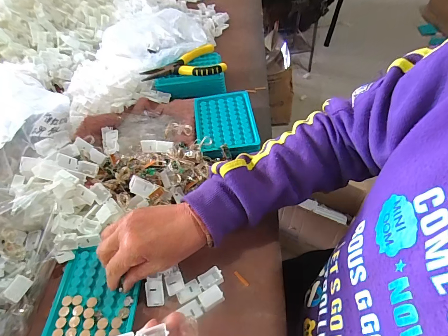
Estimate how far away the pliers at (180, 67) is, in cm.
54.8
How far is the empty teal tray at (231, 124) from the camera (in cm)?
48.7
